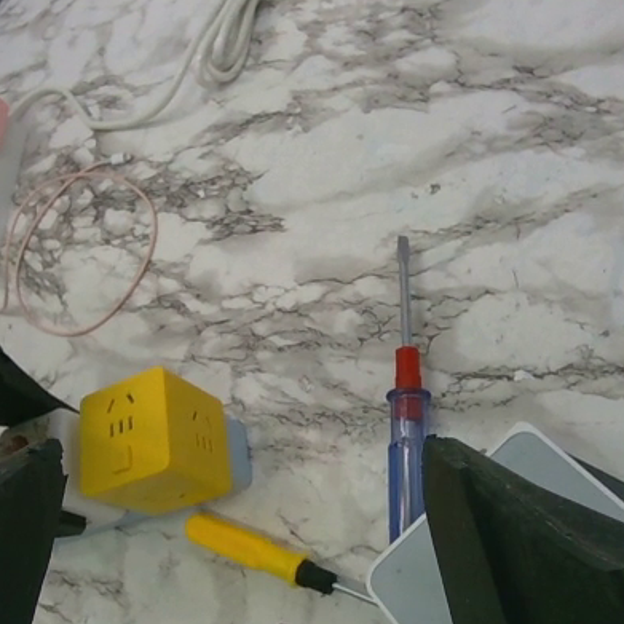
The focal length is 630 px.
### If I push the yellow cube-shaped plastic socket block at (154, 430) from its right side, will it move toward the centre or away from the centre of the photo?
away from the centre

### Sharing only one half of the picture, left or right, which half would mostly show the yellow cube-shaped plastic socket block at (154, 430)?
left

